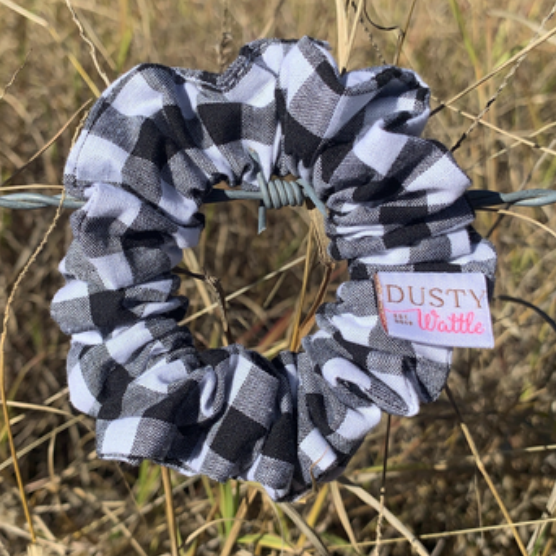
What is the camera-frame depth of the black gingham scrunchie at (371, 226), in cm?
21.6
